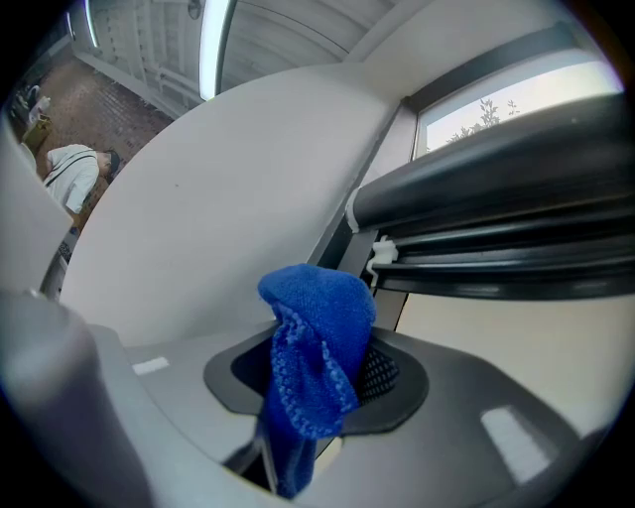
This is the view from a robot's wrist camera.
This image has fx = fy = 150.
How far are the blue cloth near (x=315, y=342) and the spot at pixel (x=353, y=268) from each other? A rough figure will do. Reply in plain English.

The straight-line distance between the blue cloth near (x=315, y=342) and the spot at pixel (x=353, y=268) is 7 cm.

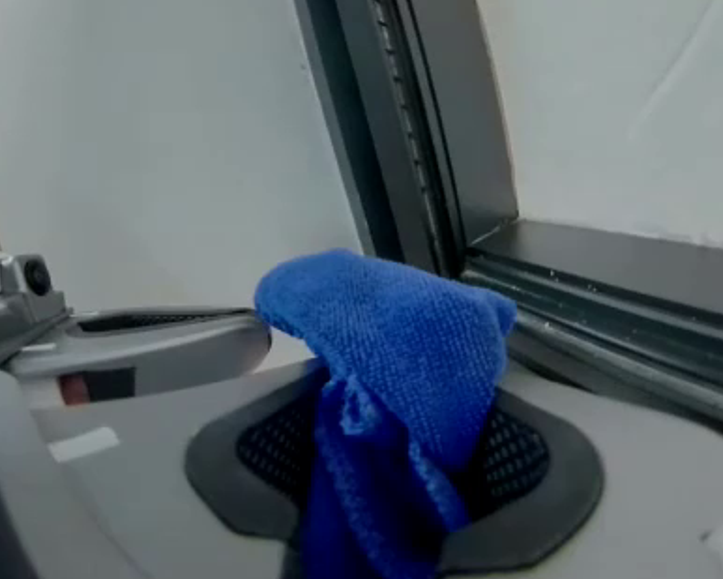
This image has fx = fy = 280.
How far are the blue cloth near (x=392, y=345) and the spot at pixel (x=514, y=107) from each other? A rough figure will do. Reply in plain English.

The straight-line distance between the blue cloth near (x=392, y=345) and the spot at pixel (x=514, y=107) is 17 cm.

